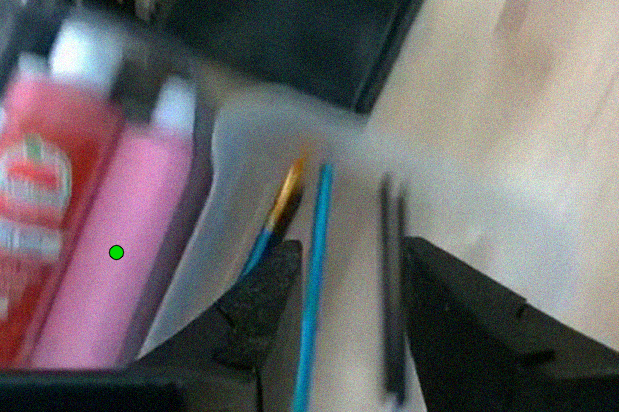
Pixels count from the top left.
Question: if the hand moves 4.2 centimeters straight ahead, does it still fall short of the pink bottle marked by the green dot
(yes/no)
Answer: Yes

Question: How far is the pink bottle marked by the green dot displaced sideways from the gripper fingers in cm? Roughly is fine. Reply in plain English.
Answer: 9 centimeters to the left, more or less.

